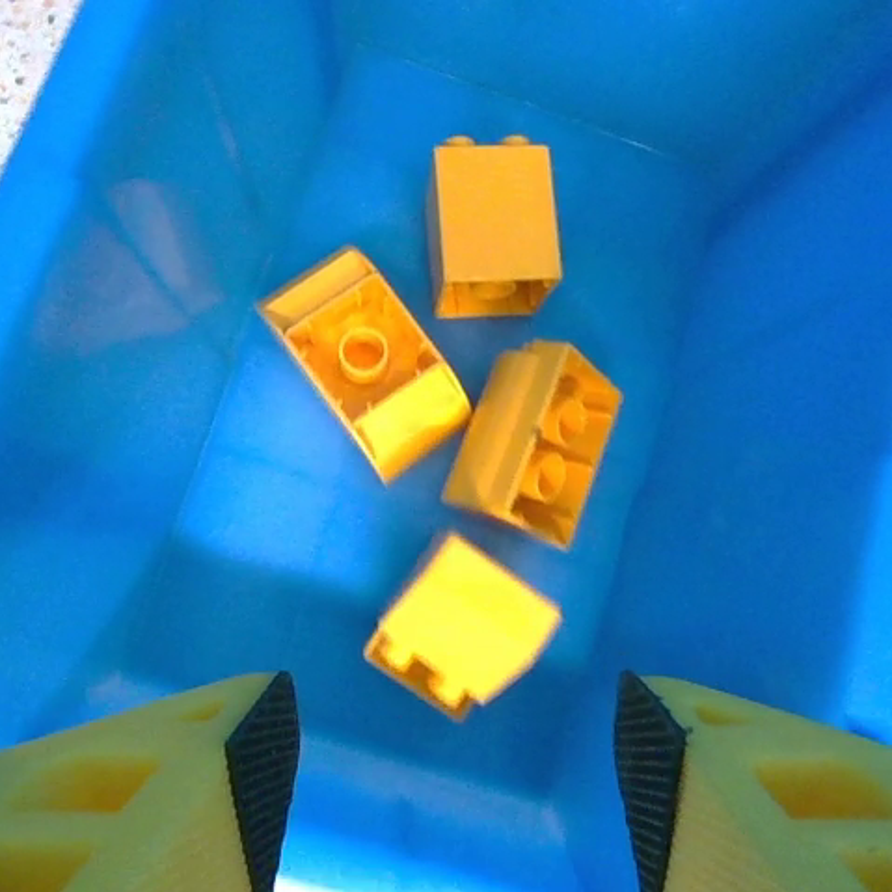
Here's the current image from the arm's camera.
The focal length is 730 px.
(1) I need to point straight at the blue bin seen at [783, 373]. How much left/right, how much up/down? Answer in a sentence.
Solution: Move 0.069 meters right and 0.017 meters up.
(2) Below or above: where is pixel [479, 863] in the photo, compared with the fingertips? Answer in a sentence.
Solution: In the photo, pixel [479, 863] is below the fingertips.
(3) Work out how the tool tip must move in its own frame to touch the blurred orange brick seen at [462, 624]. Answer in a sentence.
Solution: It's 0.001 meters right, 0.040 meters down and 0.063 meters forward.
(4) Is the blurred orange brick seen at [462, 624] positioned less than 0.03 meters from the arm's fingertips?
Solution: no
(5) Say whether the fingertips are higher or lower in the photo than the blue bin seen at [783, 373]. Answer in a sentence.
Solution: In the photo, the fingertips appear lower than the blue bin seen at [783, 373].
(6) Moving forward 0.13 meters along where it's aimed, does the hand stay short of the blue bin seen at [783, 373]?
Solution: no
